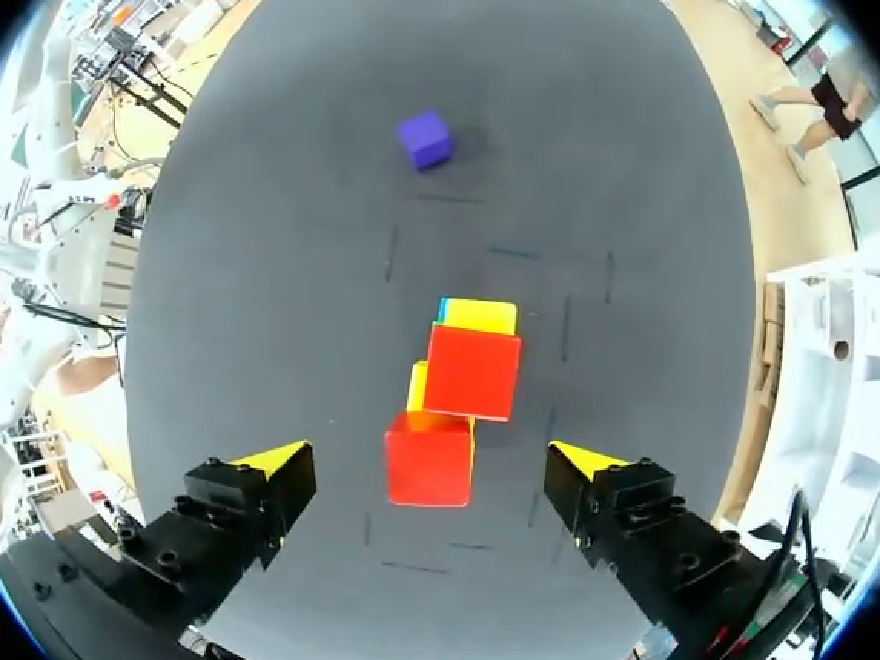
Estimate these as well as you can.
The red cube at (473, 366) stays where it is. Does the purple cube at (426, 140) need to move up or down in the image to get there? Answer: Down.
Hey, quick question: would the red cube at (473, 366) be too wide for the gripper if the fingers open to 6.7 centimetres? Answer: No.
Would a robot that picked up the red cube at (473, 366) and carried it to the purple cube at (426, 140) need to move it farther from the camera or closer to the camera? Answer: Farther.
